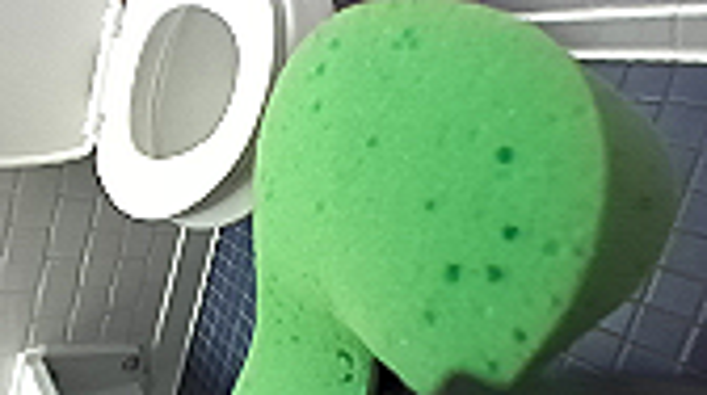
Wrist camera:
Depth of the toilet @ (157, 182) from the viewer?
463 mm
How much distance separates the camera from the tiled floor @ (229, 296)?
1082 mm
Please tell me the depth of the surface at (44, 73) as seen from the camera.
581 mm
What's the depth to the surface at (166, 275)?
1057 mm
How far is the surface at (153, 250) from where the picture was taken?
1010 mm
